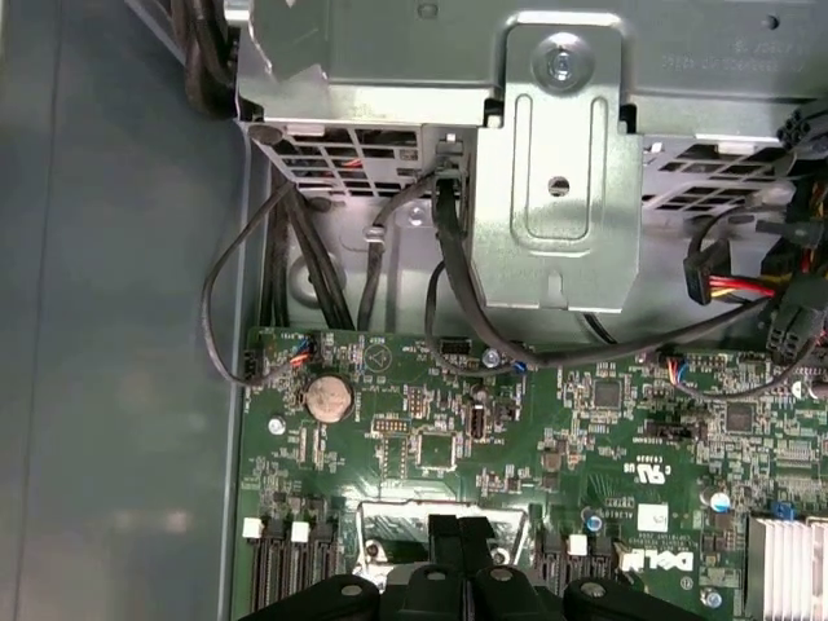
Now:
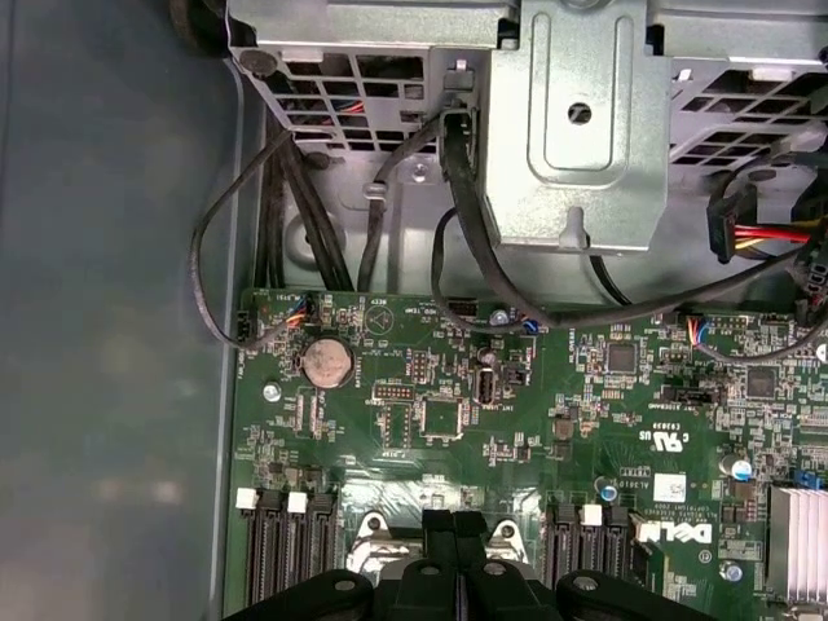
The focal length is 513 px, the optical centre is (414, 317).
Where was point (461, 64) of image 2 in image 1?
[450, 136]
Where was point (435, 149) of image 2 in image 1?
[430, 199]
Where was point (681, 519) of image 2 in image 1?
[663, 547]
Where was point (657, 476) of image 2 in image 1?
[641, 507]
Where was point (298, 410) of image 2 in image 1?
[301, 443]
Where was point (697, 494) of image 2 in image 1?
[679, 524]
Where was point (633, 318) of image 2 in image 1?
[617, 357]
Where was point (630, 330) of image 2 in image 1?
[615, 368]
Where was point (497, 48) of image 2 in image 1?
[483, 125]
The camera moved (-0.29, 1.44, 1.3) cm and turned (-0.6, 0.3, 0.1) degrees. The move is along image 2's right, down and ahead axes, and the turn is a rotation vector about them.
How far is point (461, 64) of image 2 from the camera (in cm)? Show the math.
Same point in image 1: (450, 136)
Lens distortion: small
Corrected for the turn = (450, 136) rotated by (0.6, -0.3, -0.1) degrees = (447, 130)
Disparity in y = 130 - 64 = 66 px
Pixels from centre = 130 - 317 = -187 px
Depth = (focal length * move down - pixels from centre * move ahead) / disparity = (513 * 1.44 - (-187) * 1.3) / 66 = (738.72 - (-243.1)) / 66 = 981.82 / 66 = 14.9 cm
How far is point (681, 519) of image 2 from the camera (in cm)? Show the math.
Same point in image 1: (663, 547)
Lens distortion: small
Corrected for the turn = (663, 547) rotated by (0.6, -0.3, -0.1) degrees = (659, 540)
Disparity in x = 659 - 681 = -22 px
Pixels from centre = 659 - 414 = 245 px
Depth = (focal length * move right - pixels from centre * move ahead) / disparity = (513 * (-0.29) - 245 * 1.3) / (-22) = (-148.77 - 318.5) / (-22) = -467.27 / (-22) = 21.2 cm
